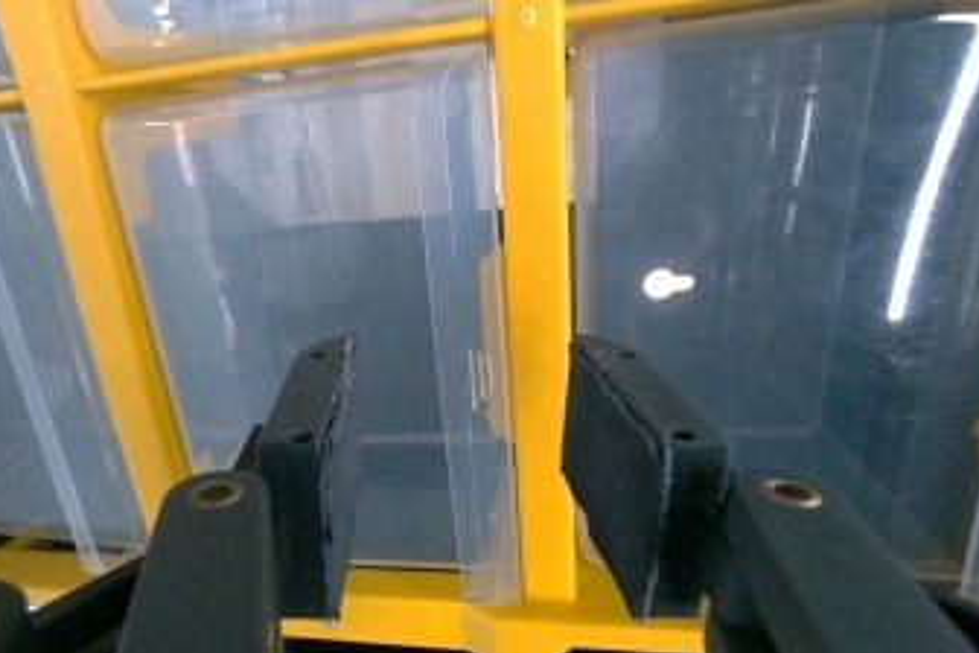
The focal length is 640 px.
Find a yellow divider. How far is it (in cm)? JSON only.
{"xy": [534, 292], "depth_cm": 12.0}
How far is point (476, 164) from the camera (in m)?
0.12
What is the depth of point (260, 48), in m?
0.12
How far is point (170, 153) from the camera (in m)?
0.13
